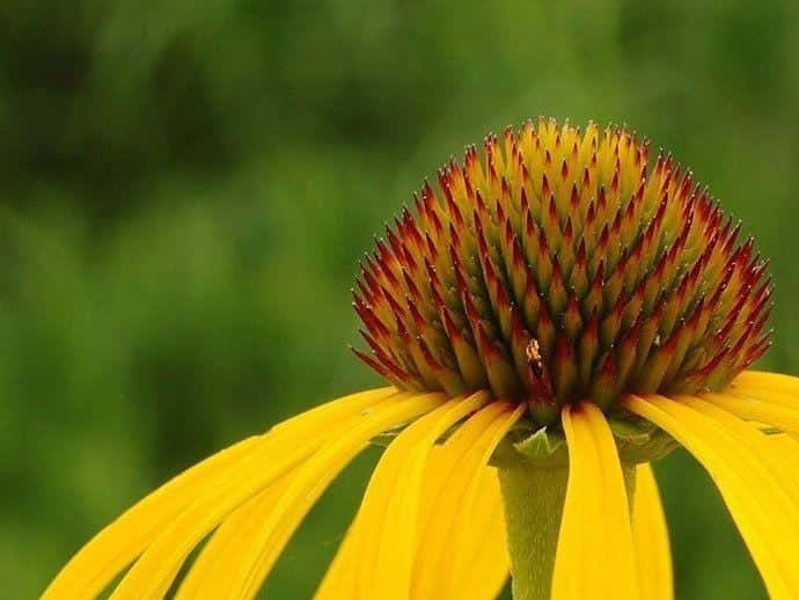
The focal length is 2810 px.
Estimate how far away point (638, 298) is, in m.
0.214
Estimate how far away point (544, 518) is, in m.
0.200
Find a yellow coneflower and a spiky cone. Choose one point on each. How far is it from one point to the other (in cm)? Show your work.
Yellow coneflower: at (583, 404), depth ≈ 20.6 cm
Spiky cone: at (563, 279), depth ≈ 21.8 cm
Offset in the image plane ≈ 1.0 cm
Depth offset = 21.8 − 20.6 = 1.2 cm
Distance = √(offset in the image plane² + depth offset²) = √(1.0² + 1.2²) = 1.6 cm
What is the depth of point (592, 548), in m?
0.187
